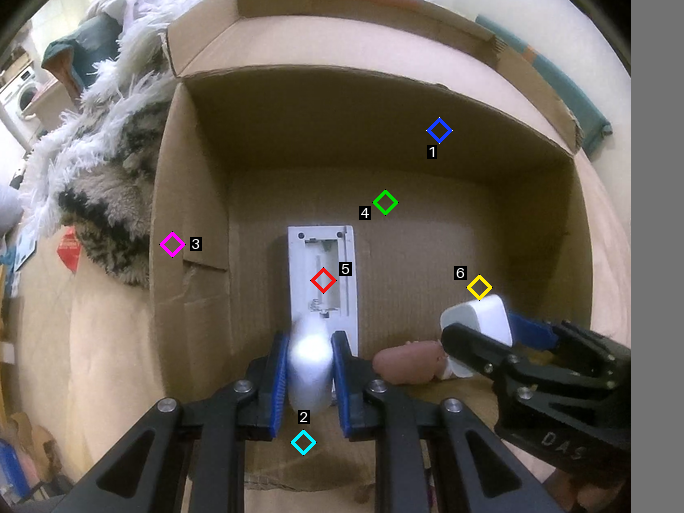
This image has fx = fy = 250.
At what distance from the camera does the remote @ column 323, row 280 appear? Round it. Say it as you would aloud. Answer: sixteen centimetres
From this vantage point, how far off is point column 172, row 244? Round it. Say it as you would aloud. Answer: nine centimetres
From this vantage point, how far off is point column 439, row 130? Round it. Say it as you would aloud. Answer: thirteen centimetres
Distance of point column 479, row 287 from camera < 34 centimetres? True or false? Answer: true
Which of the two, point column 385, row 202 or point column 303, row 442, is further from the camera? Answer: point column 385, row 202
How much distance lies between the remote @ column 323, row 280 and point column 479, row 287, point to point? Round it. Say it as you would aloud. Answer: fifteen centimetres
